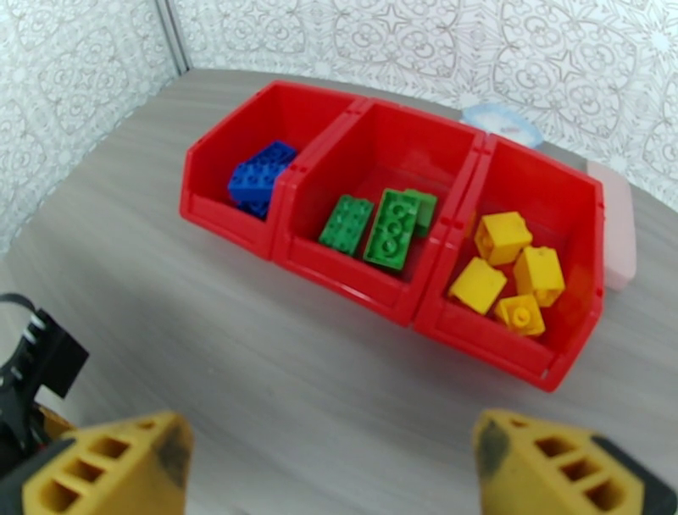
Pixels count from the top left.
Question: the green lego at x=394, y=224, width
[a] 2.2 centimetres [b] 3.3 centimetres
Answer: b

Question: For this image, determine the depth of the red tray at x=558, y=201.
[a] 27.6 centimetres [b] 15.0 centimetres
Answer: a

Question: Using depth, how far is the red tray at x=558, y=201 from the green brick at x=425, y=217?
[a] 7.5 centimetres [b] 13.3 centimetres [c] 2.4 centimetres [d] 4.2 centimetres
Answer: b

